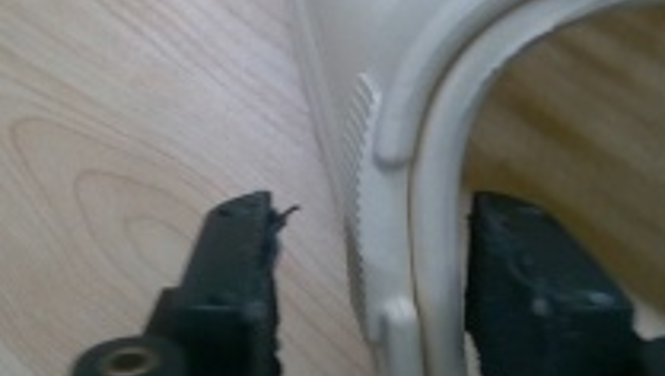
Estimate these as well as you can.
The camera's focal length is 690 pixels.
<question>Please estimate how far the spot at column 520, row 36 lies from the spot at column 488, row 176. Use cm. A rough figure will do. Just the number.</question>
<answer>10</answer>
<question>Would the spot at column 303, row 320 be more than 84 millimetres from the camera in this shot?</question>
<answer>Yes.</answer>
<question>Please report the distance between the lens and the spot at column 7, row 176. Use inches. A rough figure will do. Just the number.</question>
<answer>8</answer>
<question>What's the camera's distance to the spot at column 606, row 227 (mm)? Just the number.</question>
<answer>172</answer>
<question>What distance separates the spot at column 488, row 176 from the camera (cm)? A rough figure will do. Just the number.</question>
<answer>18</answer>
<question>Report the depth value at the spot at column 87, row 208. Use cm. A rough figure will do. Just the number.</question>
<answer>19</answer>
